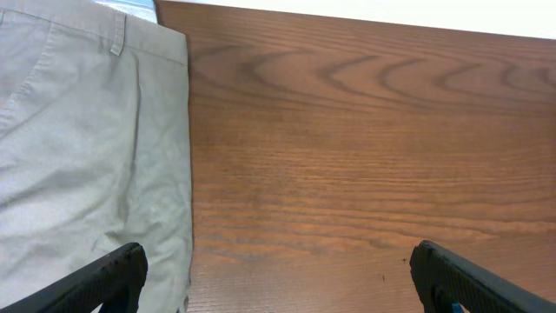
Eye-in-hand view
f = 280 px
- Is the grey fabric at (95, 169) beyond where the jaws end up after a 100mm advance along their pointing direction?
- yes
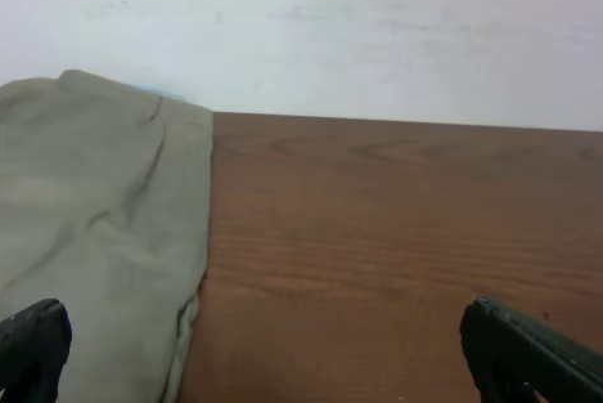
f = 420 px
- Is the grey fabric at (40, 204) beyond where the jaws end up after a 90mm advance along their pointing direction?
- yes
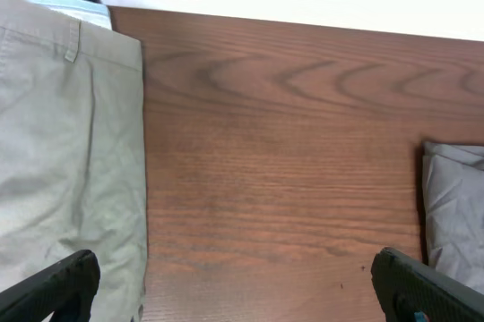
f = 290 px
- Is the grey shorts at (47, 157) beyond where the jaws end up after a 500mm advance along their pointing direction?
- no
